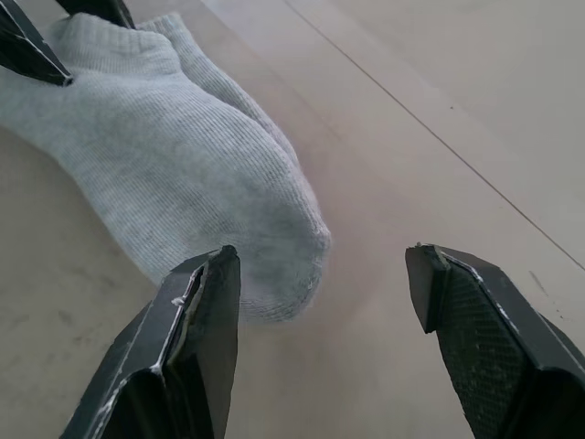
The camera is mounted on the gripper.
Input: Can you tell how far the surface at x=90, y=63 is from the camera in mm?
Output: 151
Input: Can you tell how far the surface at x=45, y=137 is from the camera in mm?
Output: 145
Input: Is the separation between the surface at x=230, y=211 and the camera under 240 mm? Write 1 for yes and 0 for no.
Output: 1
